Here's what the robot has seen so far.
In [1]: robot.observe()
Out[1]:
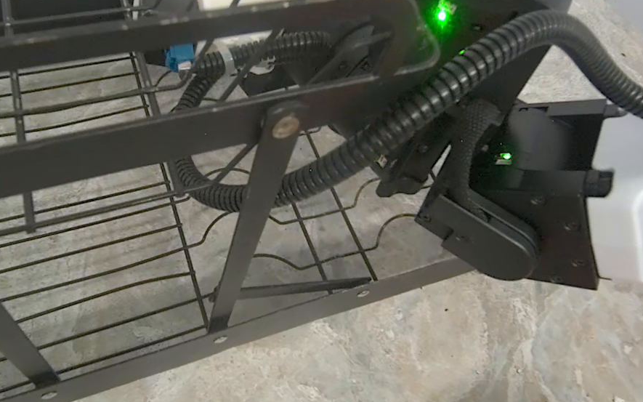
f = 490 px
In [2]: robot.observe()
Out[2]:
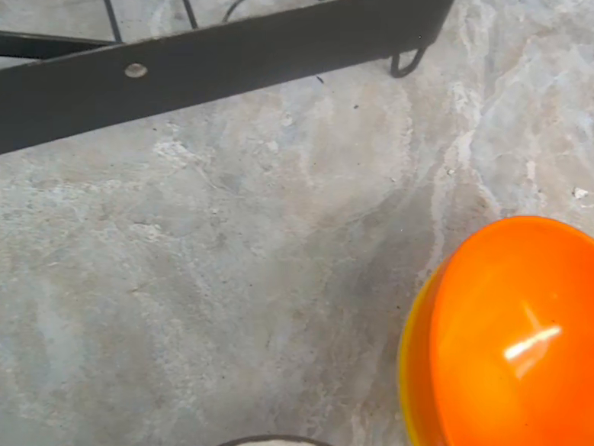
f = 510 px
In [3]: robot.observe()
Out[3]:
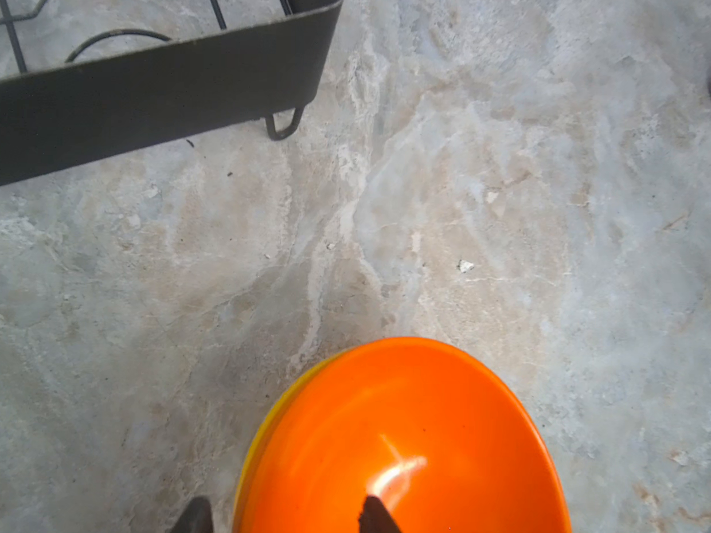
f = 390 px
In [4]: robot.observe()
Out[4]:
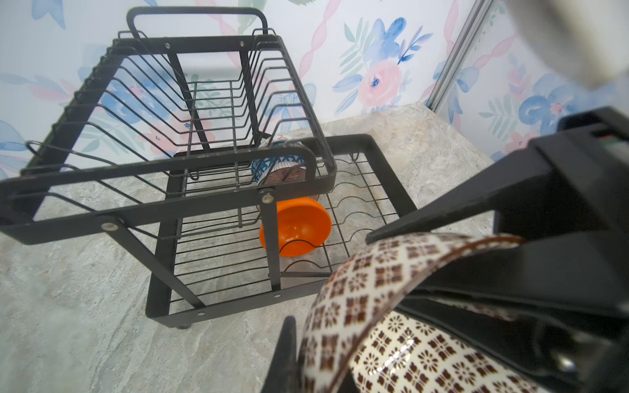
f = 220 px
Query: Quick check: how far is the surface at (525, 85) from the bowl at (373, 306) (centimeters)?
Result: Approximately 74.7 cm.
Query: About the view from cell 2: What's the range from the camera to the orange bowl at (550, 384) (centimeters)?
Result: It's roughly 21.1 cm from the lens.
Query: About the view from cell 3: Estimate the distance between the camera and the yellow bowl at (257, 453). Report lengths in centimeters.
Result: Its depth is about 9.1 cm.
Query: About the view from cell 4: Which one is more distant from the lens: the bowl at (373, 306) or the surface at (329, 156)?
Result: The surface at (329, 156), it's more distant.
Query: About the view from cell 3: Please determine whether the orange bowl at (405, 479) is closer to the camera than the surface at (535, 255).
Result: yep
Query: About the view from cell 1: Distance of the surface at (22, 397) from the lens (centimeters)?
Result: The surface at (22, 397) sits about 24.1 cm away.
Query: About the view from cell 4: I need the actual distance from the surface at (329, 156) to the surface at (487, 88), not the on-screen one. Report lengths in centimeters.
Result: Around 69.3 cm, point to point.
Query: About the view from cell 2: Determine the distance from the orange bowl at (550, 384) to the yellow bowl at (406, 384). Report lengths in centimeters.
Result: Looks like 7.6 cm.
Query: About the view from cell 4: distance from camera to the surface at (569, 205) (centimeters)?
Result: Roughly 7.4 cm.
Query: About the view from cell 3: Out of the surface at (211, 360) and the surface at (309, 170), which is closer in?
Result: Going with the surface at (211, 360).
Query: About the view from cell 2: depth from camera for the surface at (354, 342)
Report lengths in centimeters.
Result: Around 24.5 cm.
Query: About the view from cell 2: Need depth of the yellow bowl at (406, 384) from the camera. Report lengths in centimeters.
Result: It's roughly 18.1 cm from the lens.
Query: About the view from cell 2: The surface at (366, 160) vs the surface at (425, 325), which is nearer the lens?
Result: Closer: the surface at (425, 325)
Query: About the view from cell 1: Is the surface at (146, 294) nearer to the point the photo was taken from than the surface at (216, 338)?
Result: nope
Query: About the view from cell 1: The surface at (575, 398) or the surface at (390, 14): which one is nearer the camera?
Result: The surface at (390, 14) sits closer.
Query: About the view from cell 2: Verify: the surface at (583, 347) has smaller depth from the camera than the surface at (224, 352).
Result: yep
